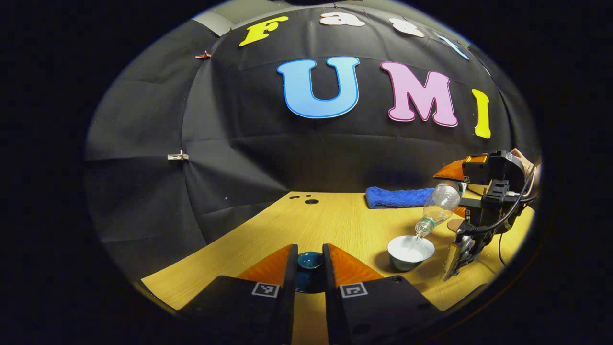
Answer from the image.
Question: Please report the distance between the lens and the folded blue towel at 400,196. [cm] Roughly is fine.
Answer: 48 centimeters

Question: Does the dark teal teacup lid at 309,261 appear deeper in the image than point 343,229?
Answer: no

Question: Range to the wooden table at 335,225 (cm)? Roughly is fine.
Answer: 37 centimeters

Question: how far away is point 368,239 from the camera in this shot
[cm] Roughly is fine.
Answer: 28 centimeters

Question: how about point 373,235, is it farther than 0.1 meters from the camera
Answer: yes

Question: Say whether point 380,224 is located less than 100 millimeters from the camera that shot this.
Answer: no

